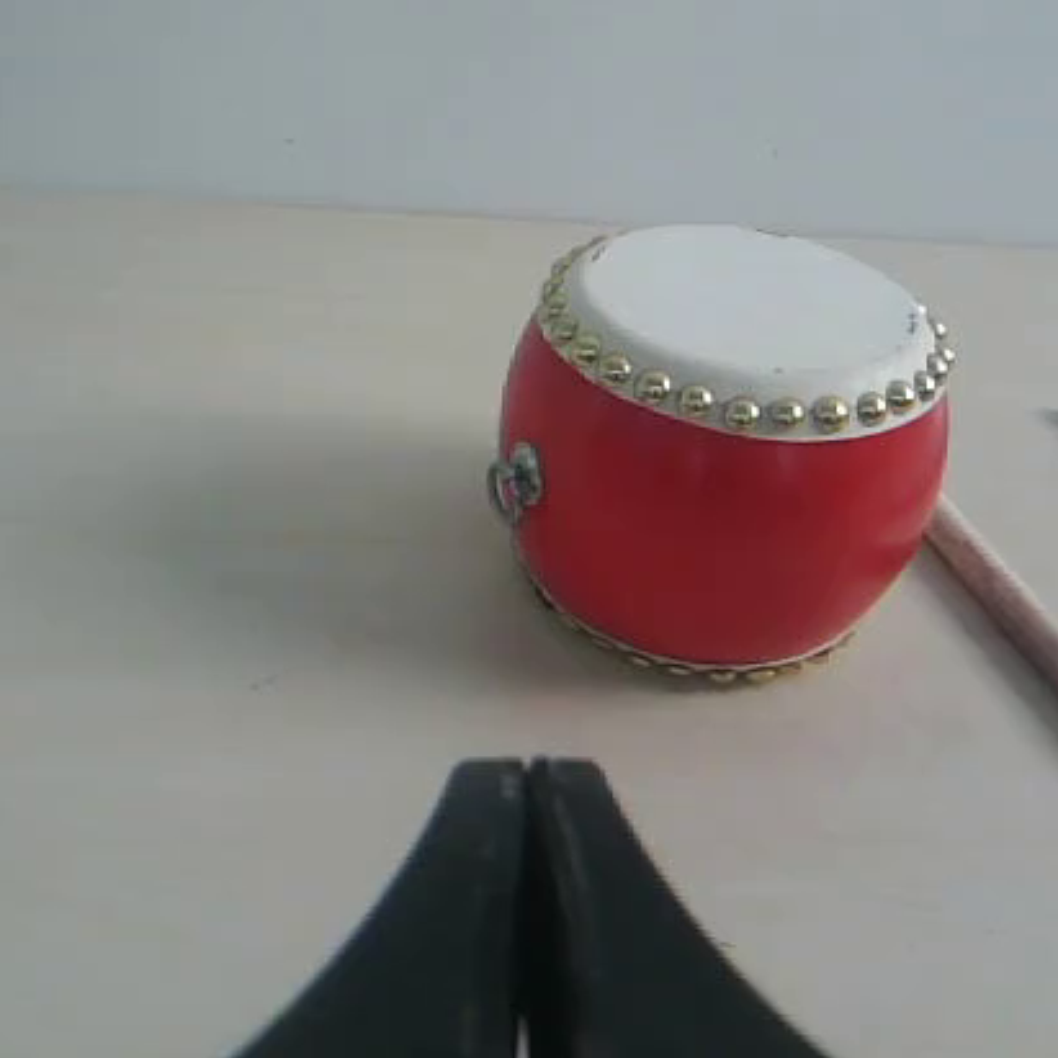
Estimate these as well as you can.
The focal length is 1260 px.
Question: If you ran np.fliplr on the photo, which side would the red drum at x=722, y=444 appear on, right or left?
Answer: Left

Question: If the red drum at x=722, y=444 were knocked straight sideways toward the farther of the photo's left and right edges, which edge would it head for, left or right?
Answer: Left

